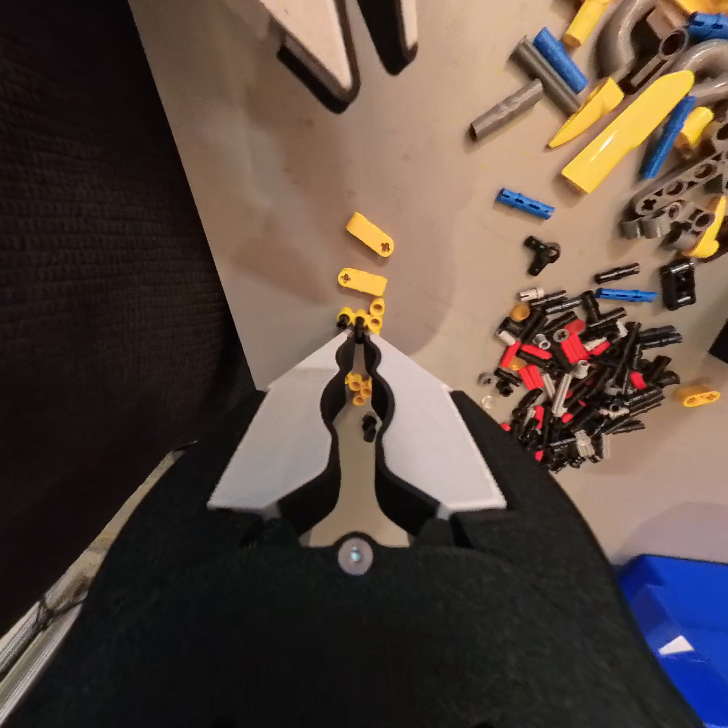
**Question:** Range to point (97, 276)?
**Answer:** 0.133 m

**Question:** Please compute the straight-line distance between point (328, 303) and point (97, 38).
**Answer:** 0.132 m

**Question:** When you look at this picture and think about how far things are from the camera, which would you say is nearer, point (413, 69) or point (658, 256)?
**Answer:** point (413, 69)

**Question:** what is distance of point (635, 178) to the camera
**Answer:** 0.123 m

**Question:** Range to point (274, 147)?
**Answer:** 0.130 m

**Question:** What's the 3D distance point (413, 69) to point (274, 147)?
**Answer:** 0.061 m

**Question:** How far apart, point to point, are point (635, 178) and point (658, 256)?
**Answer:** 0.038 m

